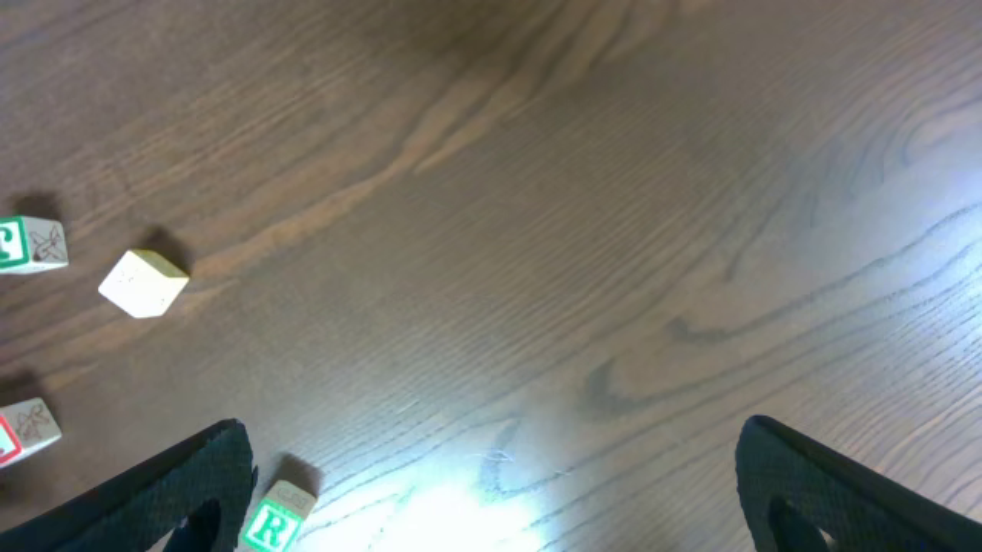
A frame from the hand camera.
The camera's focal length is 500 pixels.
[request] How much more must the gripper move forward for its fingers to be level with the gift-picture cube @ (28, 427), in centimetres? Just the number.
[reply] 16.1
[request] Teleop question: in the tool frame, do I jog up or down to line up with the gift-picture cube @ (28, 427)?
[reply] down
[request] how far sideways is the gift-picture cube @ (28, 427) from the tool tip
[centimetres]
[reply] 28.1 to the left
